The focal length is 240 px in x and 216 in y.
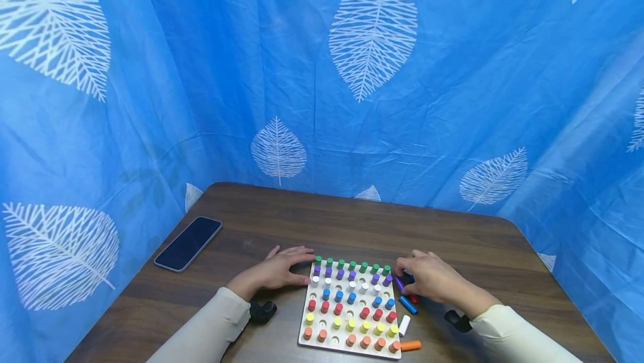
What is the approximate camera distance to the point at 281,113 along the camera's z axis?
1.946ft

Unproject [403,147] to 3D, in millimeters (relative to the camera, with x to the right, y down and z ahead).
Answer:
(230, -103, 643)

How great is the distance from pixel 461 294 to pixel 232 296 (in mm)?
396

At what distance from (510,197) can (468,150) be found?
0.811 feet

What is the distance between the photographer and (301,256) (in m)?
0.541

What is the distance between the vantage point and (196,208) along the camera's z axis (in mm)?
697

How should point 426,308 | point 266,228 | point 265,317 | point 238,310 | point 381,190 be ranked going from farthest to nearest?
point 381,190, point 266,228, point 426,308, point 265,317, point 238,310

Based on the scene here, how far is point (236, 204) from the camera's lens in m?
0.733

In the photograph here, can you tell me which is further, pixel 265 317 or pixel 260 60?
pixel 260 60

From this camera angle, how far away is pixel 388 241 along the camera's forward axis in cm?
65.2

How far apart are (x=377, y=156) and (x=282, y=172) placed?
292 mm

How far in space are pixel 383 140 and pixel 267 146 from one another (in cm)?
31.9

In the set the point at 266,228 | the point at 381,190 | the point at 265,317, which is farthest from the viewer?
the point at 381,190

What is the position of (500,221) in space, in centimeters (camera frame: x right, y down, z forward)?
(58.1, 14.2, 75.7)

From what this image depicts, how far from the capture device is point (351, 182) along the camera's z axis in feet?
2.426

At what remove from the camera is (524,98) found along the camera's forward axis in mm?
519

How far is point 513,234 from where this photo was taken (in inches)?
27.94

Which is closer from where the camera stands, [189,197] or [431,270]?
[431,270]

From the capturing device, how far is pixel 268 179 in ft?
2.503

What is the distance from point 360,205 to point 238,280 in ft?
1.518

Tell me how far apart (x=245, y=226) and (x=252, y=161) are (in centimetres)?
21.6

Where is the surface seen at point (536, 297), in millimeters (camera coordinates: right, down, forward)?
(515, 305, 561)

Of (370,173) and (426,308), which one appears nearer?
(426,308)
